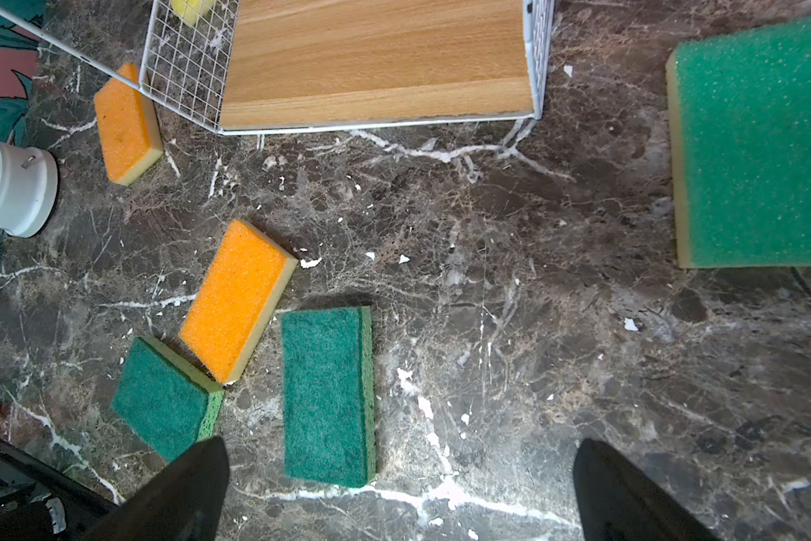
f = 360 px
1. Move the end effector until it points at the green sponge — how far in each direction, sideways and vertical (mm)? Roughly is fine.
right 190, up 52
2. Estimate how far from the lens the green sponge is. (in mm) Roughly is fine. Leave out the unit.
183
